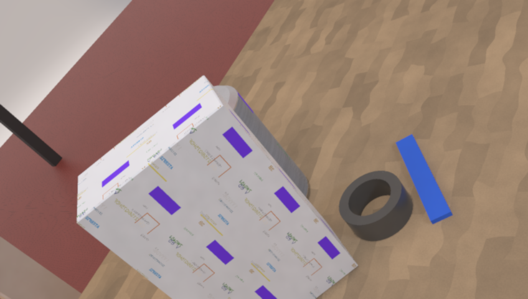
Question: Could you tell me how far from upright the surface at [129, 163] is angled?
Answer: 90 degrees

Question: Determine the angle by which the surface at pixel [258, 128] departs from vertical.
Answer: 0 degrees

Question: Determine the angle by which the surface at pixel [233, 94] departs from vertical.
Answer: 45 degrees

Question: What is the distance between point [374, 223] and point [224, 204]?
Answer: 4 inches

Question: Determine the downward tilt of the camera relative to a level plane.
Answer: 31 degrees

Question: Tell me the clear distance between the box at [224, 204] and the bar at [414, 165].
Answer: 2 inches

